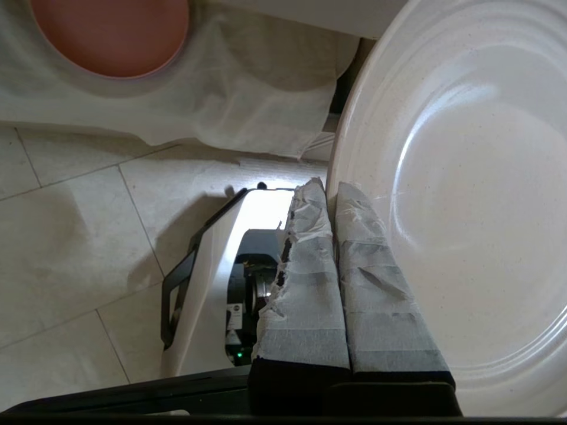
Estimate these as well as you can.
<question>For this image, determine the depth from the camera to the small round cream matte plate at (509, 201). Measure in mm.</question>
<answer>172 mm.</answer>
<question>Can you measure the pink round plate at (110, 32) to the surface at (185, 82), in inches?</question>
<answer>4.5 in.</answer>
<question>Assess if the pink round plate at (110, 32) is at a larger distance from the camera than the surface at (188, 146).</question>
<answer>No.</answer>
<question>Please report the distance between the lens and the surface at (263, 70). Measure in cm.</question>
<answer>60.4 cm.</answer>
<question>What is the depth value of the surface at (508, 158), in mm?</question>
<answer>169 mm.</answer>
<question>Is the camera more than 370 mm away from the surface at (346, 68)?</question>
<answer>Yes.</answer>
